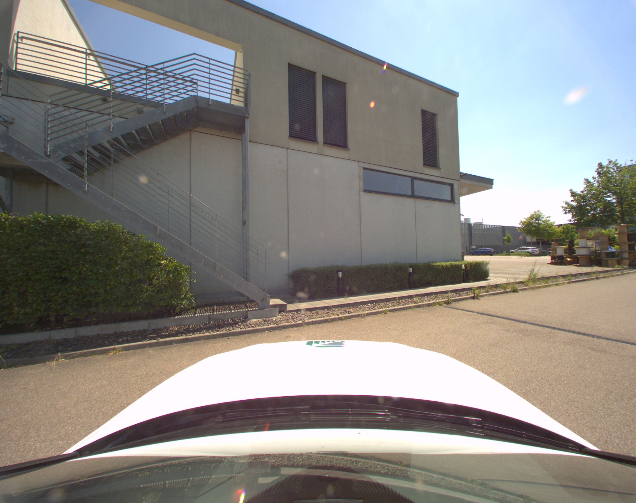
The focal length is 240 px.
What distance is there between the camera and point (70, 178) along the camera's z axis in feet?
13.1

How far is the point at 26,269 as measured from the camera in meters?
3.72

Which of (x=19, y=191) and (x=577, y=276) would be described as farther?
(x=577, y=276)

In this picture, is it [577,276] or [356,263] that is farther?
[577,276]

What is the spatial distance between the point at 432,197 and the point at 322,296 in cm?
917

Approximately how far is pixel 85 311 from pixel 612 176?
4139 centimetres

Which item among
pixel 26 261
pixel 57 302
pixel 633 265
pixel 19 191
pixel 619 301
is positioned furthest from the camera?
pixel 633 265

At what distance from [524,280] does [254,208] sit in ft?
36.0

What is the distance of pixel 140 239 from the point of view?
4.37 meters

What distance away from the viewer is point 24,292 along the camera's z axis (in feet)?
14.0

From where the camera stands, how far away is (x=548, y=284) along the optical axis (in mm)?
9658

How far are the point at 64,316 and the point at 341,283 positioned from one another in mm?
6177

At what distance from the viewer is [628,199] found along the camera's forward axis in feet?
78.5

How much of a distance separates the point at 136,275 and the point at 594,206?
4179 centimetres

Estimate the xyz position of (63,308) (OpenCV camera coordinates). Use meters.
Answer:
(-4.32, 0.97, 3.97)

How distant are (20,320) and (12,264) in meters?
1.38

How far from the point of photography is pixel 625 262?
634 inches

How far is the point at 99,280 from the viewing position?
411cm

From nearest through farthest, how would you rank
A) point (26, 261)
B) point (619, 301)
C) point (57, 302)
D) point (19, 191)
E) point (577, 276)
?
point (26, 261) → point (57, 302) → point (19, 191) → point (619, 301) → point (577, 276)

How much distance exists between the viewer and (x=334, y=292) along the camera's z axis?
7.47 m

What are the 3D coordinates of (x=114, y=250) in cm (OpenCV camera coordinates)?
(-369, 0, 423)

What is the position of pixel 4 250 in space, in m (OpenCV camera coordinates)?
(-4.83, 0.00, 3.61)

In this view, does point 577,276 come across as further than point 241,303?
Yes
